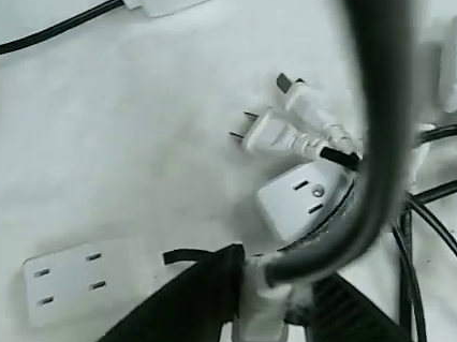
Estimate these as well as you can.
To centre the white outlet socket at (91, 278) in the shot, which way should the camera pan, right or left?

left

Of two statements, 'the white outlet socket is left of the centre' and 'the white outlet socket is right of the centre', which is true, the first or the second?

the first

